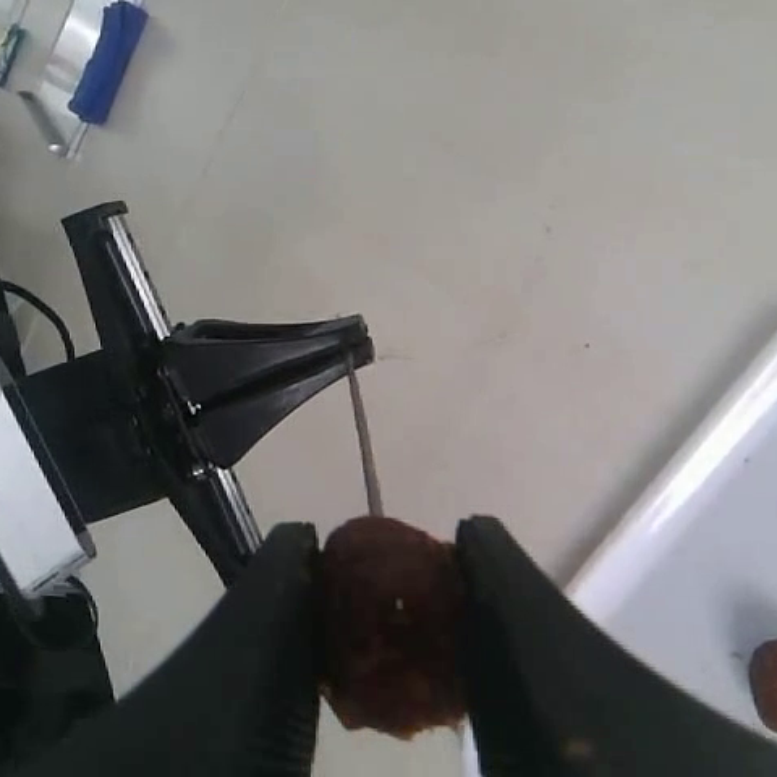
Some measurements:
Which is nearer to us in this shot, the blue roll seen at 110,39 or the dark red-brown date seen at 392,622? The dark red-brown date.
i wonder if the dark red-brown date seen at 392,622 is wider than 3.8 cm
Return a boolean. False
